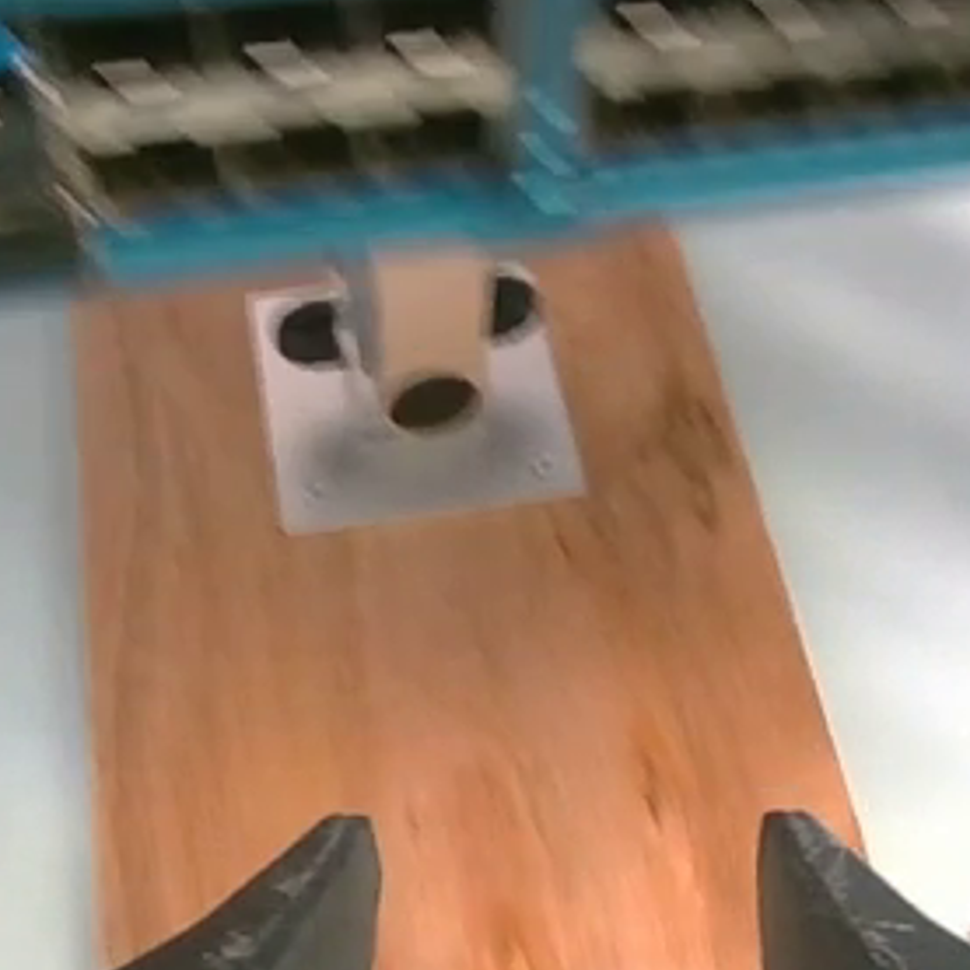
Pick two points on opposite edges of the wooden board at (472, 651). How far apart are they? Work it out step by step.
Actual size: about 21.6 cm
Endpoints: (91, 700), (789, 611)
Size in pixels = sqrt((789 - 91)^2 + (700 - 611)^2) = 704 px
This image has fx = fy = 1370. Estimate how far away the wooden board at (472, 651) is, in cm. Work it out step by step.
Distance from the camera = focal length * actual size / size in pixels = 1370 * 21.6 / 704 = 42.0 cm
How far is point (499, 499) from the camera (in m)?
0.444
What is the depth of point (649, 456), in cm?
45.7
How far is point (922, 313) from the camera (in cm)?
51.2
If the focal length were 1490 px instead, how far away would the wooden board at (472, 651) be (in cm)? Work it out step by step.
Distance from the camera = focal length * actual size / size in pixels = 1490 * 21.6 / 704 = 45.7 cm
